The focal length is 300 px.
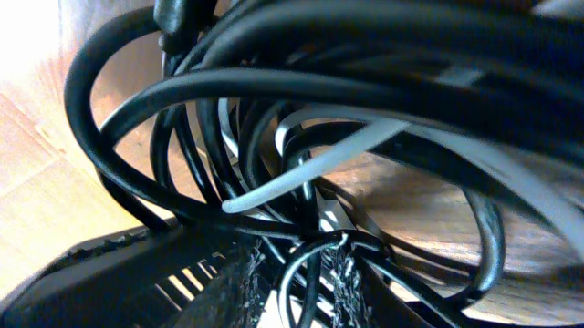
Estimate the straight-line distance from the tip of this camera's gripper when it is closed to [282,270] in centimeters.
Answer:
0.4

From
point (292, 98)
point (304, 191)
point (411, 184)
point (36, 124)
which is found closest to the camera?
point (292, 98)

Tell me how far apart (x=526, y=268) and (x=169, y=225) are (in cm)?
9.9

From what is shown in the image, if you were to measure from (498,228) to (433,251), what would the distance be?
0.02 m

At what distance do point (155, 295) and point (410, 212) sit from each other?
7.0cm

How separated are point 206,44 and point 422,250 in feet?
0.26

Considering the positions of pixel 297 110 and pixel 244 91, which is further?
pixel 297 110

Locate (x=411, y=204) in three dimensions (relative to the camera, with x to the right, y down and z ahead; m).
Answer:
(0.032, 0.011, 0.076)

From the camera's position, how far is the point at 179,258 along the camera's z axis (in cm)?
8.5

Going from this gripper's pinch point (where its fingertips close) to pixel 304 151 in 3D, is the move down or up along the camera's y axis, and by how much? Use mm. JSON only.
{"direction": "up", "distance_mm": 38}

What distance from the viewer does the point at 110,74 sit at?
0.486 feet

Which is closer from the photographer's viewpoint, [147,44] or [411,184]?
[411,184]

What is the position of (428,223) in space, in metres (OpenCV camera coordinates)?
(0.036, 0.016, 0.077)

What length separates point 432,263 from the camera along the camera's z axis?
88mm

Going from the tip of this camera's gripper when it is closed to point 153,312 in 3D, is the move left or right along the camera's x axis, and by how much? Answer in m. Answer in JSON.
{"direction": "left", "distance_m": 0.034}

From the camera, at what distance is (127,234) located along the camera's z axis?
9.9cm

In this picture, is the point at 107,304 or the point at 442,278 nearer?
the point at 107,304

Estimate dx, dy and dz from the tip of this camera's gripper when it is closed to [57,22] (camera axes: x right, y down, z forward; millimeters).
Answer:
(-114, -104, 50)

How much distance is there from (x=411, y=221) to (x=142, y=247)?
0.248 ft

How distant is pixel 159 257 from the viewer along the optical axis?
8.1cm

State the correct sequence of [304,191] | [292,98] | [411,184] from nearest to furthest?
[292,98] < [411,184] < [304,191]

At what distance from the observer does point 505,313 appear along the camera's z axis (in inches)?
3.20

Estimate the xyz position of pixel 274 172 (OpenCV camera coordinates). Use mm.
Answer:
(-5, 3, 103)

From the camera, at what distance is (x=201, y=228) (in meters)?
0.09

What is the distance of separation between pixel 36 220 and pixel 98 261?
77.0 cm

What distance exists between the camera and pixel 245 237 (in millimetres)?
97

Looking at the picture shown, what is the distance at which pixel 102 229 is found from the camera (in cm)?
70.6
